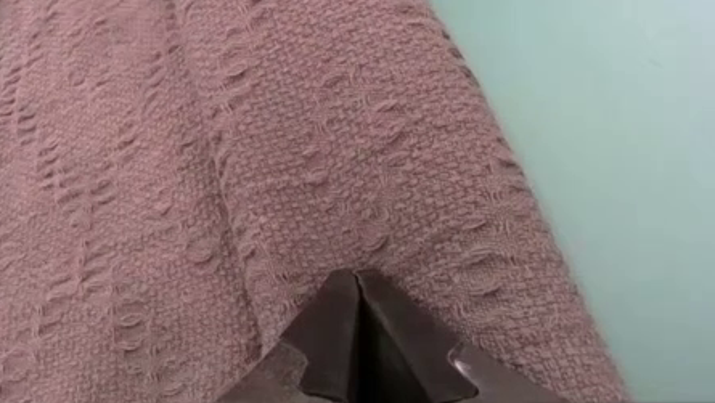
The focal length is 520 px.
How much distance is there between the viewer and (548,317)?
0.100 metres

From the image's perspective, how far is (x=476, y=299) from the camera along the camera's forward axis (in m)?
0.102

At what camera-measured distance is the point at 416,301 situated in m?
0.104

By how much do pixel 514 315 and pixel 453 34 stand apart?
7.0 centimetres

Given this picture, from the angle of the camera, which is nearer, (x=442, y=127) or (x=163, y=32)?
(x=442, y=127)

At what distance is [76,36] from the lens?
0.170 m

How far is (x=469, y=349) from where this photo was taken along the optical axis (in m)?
0.074

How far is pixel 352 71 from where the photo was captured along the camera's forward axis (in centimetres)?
12.6

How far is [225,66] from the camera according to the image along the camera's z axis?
0.136 metres

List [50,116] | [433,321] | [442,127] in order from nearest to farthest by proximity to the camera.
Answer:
[433,321]
[442,127]
[50,116]

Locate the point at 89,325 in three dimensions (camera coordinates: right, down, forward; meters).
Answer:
(-0.071, 0.033, 0.131)

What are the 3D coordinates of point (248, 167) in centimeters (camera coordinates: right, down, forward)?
(-2.7, -0.8, 12.6)

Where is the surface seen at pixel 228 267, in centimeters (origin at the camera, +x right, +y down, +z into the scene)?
(-3.3, 1.7, 13.0)

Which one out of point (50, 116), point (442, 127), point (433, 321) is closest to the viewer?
point (433, 321)

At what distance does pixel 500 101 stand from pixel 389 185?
0.111ft

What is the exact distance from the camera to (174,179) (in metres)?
0.142

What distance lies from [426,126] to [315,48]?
0.036m

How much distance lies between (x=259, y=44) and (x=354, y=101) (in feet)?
0.109

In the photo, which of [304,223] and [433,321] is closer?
[433,321]

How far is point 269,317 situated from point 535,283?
0.056 m

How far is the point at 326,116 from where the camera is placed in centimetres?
12.4

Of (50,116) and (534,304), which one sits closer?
(534,304)
